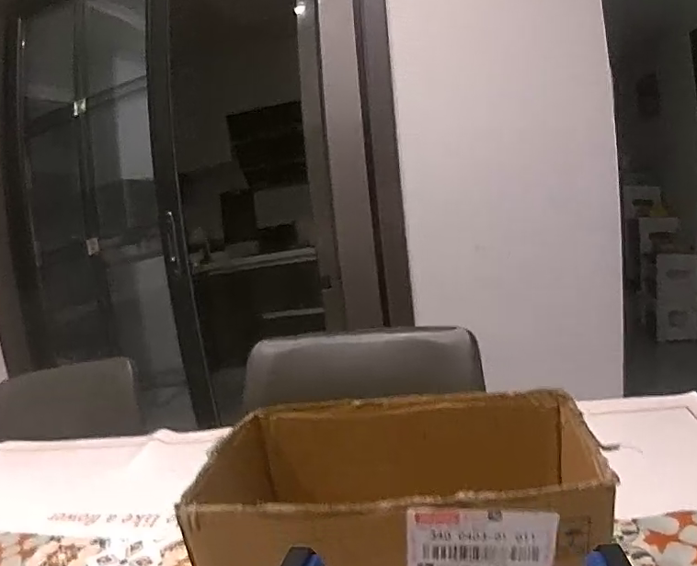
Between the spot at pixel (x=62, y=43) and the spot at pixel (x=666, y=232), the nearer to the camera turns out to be the spot at pixel (x=62, y=43).
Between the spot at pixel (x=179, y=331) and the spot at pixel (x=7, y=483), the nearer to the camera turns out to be the spot at pixel (x=7, y=483).
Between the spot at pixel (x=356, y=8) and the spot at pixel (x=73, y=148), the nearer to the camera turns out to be the spot at pixel (x=356, y=8).
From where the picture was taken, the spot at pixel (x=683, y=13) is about two hundred eighty-six centimetres away.
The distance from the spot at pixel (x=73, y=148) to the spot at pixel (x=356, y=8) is one hundred seven centimetres.
